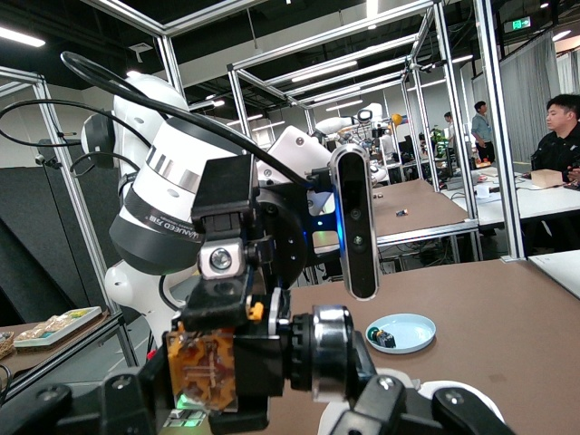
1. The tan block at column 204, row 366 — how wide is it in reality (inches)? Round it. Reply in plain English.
The width across the tan block at column 204, row 366 works out to 1 inch.
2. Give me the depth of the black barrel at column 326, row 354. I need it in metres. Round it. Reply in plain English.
The distance from the camera to the black barrel at column 326, row 354 is 0.12 metres.
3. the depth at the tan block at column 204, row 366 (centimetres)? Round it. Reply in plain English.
The camera is separated from the tan block at column 204, row 366 by 13 centimetres.
